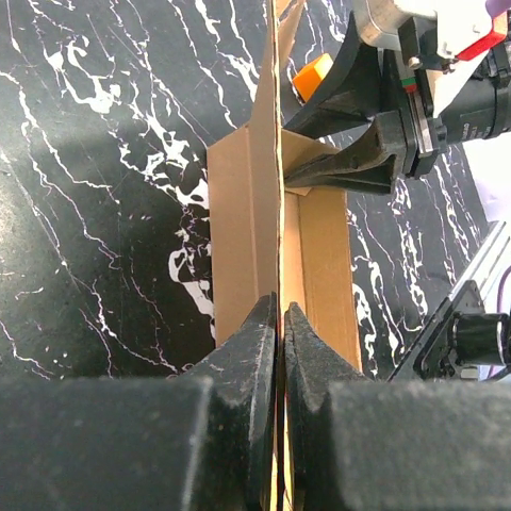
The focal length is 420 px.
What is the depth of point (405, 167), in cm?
24.5
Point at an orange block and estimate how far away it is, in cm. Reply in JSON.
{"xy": [306, 82], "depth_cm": 36.5}
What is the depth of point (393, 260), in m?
0.451
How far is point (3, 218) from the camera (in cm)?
20.3
